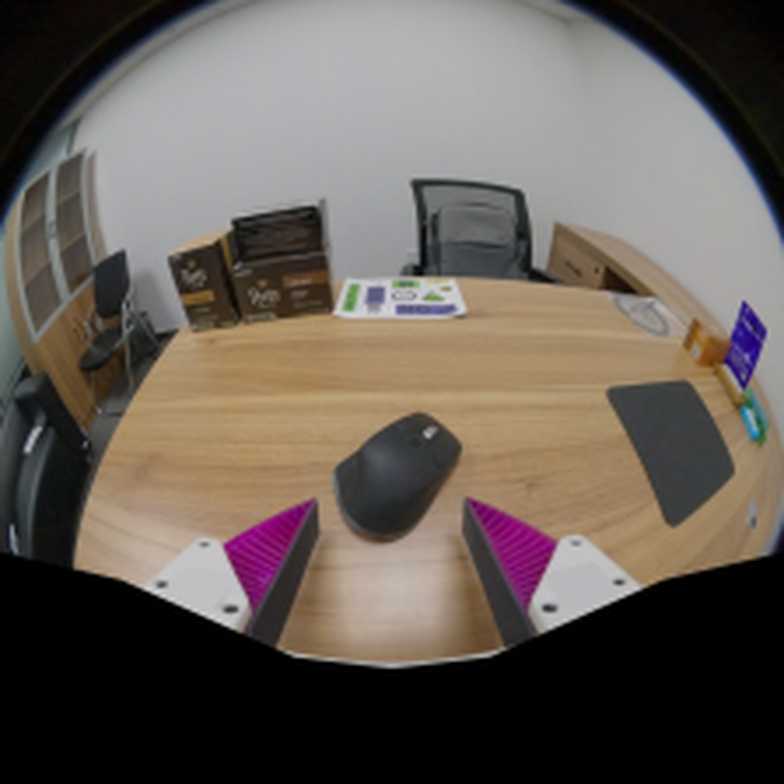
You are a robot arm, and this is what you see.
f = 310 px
Give me the depth of the small black computer mouse. [centimetres]
20.5 centimeters

Compared to 10 centimeters, is the small black computer mouse wider?
no

